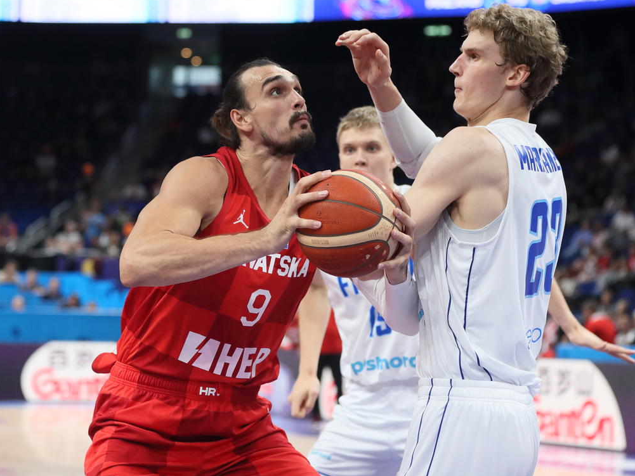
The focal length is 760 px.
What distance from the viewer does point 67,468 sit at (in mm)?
7144

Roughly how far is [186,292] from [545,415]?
6800mm

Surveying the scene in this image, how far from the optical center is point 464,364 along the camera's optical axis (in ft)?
7.96

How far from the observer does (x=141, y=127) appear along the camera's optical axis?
23792 millimetres

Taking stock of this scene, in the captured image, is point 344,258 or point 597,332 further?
point 597,332

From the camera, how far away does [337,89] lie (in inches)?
906

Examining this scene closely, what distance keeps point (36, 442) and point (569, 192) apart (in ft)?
43.2

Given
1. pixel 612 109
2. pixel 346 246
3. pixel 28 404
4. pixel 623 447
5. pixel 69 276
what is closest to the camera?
pixel 346 246

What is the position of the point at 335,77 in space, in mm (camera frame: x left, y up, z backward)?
(-547, 4954, -23251)

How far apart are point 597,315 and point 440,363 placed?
800 centimetres

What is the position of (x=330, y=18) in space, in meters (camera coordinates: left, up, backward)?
(-0.35, 5.67, -19.55)

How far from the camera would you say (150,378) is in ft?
9.72

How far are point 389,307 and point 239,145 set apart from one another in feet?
3.64

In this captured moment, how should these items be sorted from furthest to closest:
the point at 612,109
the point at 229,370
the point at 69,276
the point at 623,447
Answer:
the point at 612,109 → the point at 69,276 → the point at 623,447 → the point at 229,370

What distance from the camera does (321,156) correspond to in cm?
2102

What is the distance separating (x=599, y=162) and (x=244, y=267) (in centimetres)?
1661

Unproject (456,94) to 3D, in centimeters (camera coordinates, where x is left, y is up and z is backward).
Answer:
(-50, 52, -273)

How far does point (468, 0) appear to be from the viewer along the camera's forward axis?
60.0 feet

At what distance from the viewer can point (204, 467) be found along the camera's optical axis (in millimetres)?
2932

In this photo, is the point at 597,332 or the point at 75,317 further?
the point at 75,317

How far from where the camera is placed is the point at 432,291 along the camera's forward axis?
254 cm

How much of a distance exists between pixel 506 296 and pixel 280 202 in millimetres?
1218

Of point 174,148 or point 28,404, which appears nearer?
point 28,404
